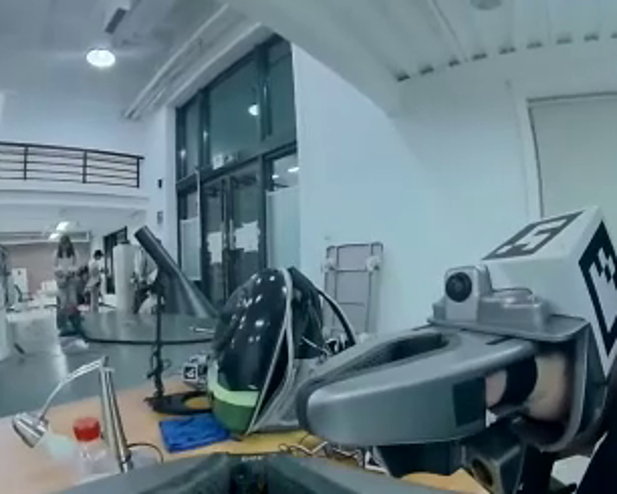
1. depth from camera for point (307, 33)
190.6 cm
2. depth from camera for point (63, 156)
449.5 cm
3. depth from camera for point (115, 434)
40.1 cm
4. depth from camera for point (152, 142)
557.3 cm
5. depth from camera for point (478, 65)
262.3 cm
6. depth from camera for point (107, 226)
533.8 cm
